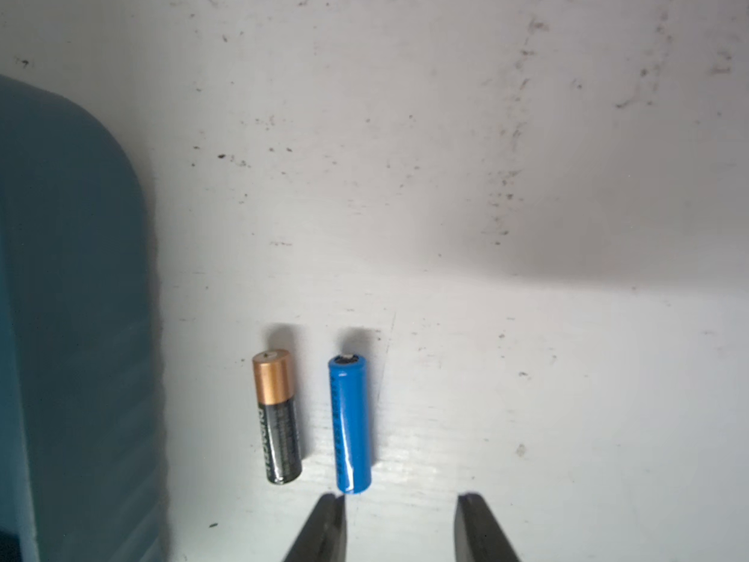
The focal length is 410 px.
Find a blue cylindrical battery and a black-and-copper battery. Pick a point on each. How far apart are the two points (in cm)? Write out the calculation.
Blue cylindrical battery: pixel (351, 424), depth ≈ 14.8 cm
Black-and-copper battery: pixel (278, 418), depth ≈ 15.2 cm
Offset in the image plane ≈ 2.8 cm
Depth offset = 15.2 − 14.8 = 0.4 cm
Straight-line distance = √(offset in the image plane² + depth offset²) = √(2.8² + 0.4²) = 2.8 cm
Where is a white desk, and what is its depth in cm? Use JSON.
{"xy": [626, 366], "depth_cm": 14.2}
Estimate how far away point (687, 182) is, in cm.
12.9
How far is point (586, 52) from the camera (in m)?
0.126
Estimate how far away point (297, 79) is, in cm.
13.9
